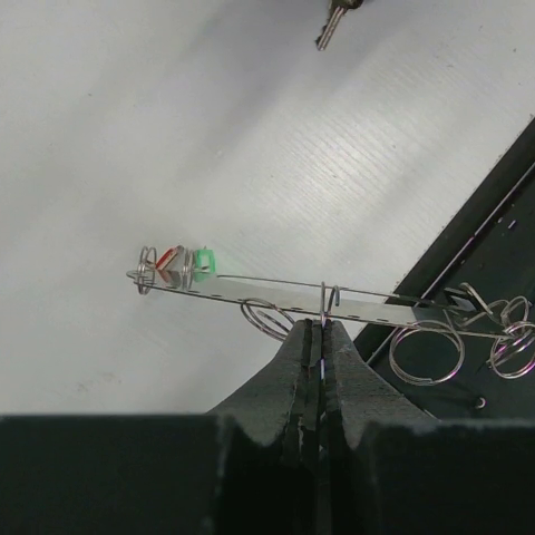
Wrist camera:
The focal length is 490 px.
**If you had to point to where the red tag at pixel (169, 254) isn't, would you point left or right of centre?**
right

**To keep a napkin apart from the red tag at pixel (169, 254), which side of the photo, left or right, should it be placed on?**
right

